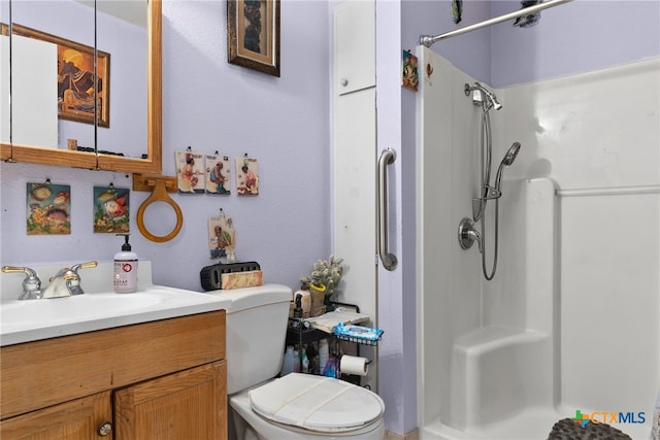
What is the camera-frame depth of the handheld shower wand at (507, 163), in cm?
227.7
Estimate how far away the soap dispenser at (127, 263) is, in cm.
138.9
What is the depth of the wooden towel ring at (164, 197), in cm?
156.2
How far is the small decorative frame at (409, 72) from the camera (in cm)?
184.0
